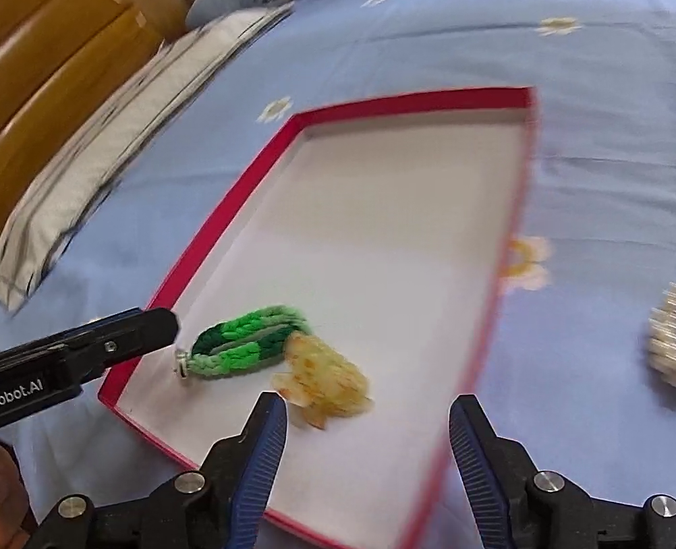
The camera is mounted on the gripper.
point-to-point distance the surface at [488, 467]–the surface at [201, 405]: 185 mm.
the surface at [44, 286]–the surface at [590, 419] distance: 608 mm.
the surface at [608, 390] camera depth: 138 mm.
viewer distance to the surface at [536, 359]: 162 mm.
